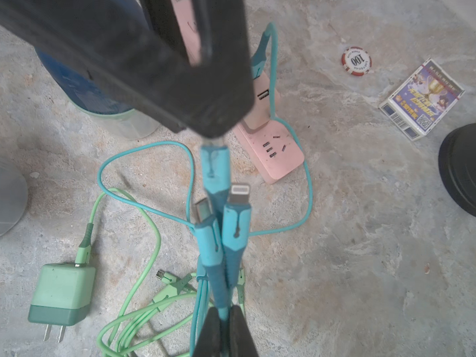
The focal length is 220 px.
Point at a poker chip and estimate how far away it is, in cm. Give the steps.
Position in the image: (356, 58)
Endpoints: (345, 50), (367, 72)
Span in pixels = √((367 − 345)² + (72 − 50)²) = 31 px
Physical span ≈ 4.0 cm
Distance from the camera = focal length × physical span / span in pixels = 220 × 4.0 / 31 = 28.4 cm
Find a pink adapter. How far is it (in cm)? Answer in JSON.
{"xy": [264, 138], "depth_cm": 24.2}
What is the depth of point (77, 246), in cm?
23.4
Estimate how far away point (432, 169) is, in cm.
28.1
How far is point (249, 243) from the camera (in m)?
0.246
